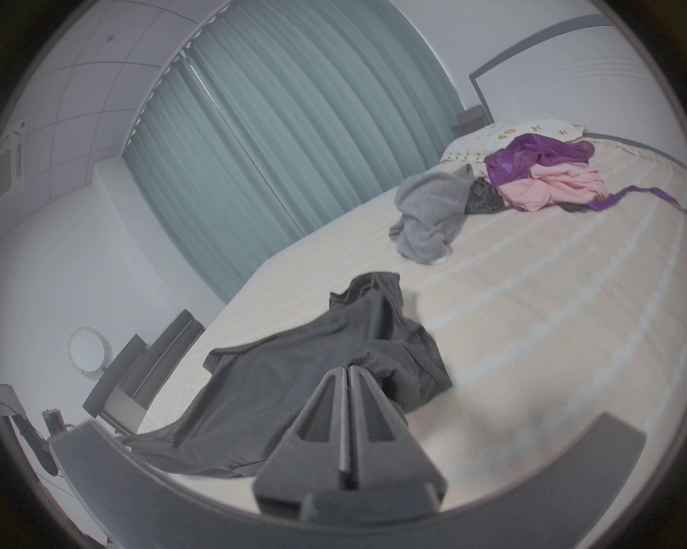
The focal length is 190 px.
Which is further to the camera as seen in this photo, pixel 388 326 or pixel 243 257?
pixel 243 257

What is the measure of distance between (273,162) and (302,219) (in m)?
0.55

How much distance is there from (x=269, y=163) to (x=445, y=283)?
164.4 cm

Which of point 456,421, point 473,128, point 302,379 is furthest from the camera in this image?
point 473,128

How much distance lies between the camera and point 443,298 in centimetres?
23.4

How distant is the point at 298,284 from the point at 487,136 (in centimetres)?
93.3

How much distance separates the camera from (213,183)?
1463mm

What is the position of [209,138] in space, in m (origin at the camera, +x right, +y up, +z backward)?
(-1.222, 1.253, -1.225)

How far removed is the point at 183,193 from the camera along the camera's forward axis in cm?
152.8

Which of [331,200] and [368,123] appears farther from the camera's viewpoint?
[331,200]

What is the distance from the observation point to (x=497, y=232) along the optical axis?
263 millimetres

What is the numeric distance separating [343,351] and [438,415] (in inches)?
5.76

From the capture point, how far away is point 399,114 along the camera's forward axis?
107.4 centimetres

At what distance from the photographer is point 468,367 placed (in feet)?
0.48

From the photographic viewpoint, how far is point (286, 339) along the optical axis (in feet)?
1.13

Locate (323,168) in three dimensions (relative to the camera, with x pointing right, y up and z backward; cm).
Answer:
(-15.6, 84.6, -134.9)

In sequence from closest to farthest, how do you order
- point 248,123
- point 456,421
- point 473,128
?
point 456,421 < point 473,128 < point 248,123

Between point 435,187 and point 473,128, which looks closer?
point 435,187

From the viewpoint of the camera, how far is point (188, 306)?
6.145 ft

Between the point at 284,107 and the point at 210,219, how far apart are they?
4.354ft

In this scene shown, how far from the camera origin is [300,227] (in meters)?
1.64

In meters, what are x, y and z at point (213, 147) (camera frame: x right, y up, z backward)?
(-1.195, 1.173, -1.273)

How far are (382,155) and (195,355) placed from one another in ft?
5.51
